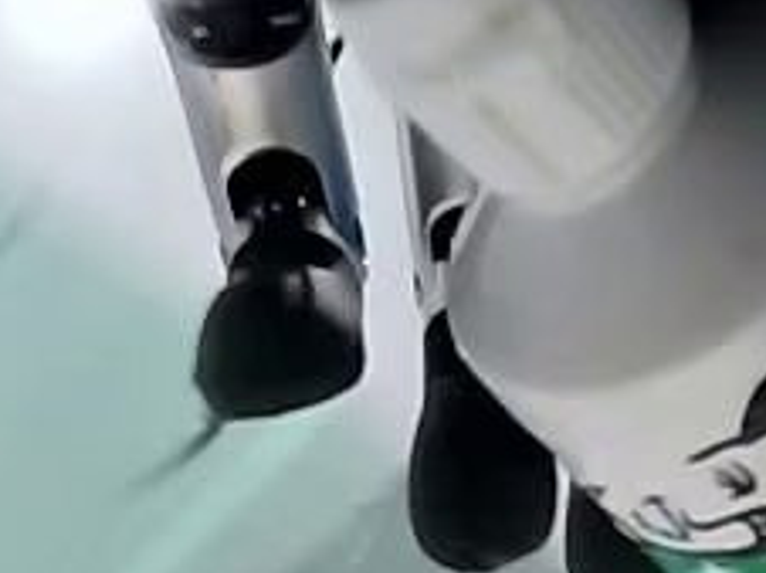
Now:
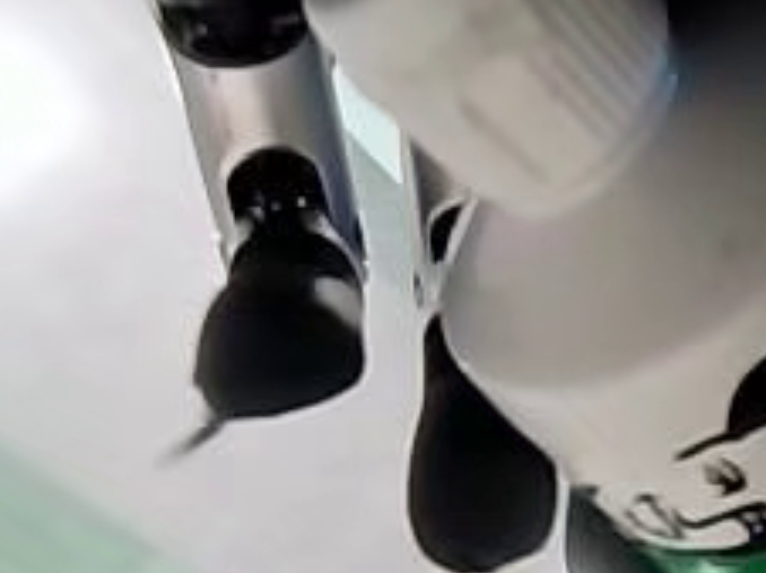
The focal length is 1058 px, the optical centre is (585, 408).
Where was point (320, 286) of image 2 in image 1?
on the gripper
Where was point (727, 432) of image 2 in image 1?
on the gripper
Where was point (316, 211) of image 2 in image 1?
on the gripper
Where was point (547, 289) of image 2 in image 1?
moved
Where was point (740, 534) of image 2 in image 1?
on the gripper
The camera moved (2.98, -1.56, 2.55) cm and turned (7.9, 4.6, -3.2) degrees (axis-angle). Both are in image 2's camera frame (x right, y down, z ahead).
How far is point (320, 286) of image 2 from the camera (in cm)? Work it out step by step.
Match in image 1: it moves with the camera, so can't triangulate
Depth ≈ 14.3 cm
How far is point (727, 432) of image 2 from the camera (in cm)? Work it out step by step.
Match in image 1: it moves with the camera, so can't triangulate
Depth ≈ 9.9 cm
